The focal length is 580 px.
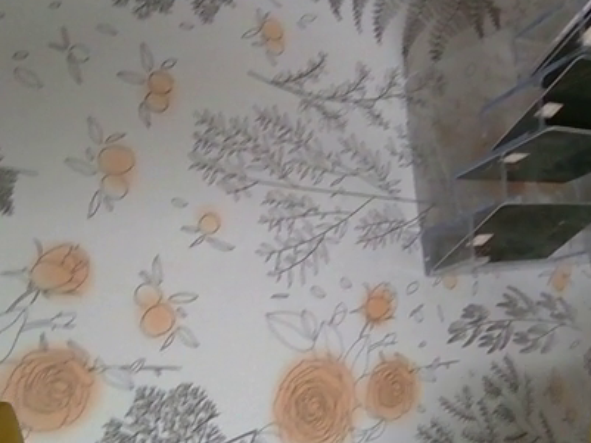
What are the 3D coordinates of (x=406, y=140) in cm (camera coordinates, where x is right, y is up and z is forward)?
(5.6, 4.1, 29.0)

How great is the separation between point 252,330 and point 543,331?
0.183m

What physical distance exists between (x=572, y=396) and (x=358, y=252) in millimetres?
170

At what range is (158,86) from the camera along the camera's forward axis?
0.739 ft

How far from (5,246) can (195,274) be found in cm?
6.8

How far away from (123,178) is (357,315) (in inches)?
4.66

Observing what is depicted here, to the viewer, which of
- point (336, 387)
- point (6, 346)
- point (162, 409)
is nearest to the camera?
point (6, 346)

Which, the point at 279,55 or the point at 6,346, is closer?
the point at 6,346

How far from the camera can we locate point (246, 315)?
0.760 feet

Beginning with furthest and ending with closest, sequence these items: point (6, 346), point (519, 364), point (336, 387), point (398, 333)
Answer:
1. point (519, 364)
2. point (398, 333)
3. point (336, 387)
4. point (6, 346)

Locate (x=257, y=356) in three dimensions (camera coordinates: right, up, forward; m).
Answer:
(-0.015, -0.054, 0.231)

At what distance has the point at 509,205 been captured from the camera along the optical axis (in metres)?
0.248

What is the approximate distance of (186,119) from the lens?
0.752 feet

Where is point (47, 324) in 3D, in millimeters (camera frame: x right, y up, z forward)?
(-84, -35, 193)

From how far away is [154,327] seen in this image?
21.2 cm

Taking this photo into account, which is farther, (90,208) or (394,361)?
(394,361)

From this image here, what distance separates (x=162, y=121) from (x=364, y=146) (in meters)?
0.099

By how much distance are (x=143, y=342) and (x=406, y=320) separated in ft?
0.413

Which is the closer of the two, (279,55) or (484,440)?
(279,55)

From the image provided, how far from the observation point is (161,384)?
0.210 meters

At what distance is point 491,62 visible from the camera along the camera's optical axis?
1.095ft

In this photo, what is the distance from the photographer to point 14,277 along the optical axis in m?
0.190

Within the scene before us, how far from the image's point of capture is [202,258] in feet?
0.739
